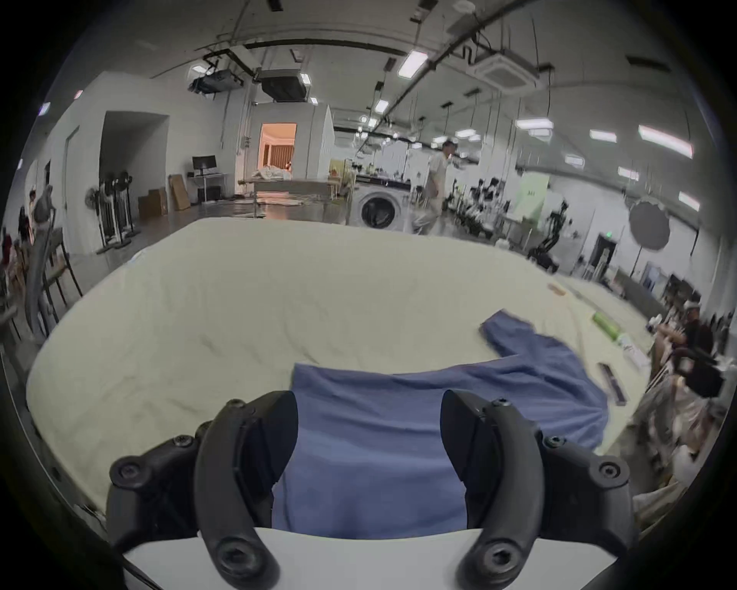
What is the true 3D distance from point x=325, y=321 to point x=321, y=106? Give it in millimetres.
7474
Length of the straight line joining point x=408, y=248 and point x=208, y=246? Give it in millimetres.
756
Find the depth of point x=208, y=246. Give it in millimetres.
598
